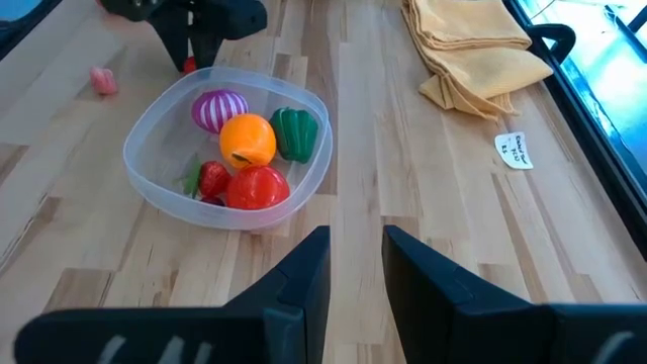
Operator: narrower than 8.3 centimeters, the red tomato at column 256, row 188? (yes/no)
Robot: Yes.
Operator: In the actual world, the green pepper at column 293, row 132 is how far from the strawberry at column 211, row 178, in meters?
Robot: Estimated: 0.088 meters.
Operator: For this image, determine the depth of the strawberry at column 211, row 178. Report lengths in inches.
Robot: 11.5 inches.
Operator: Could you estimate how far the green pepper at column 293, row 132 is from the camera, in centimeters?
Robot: The depth is 32.2 centimeters.
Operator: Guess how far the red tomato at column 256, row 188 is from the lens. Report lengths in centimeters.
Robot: Around 27.6 centimeters.
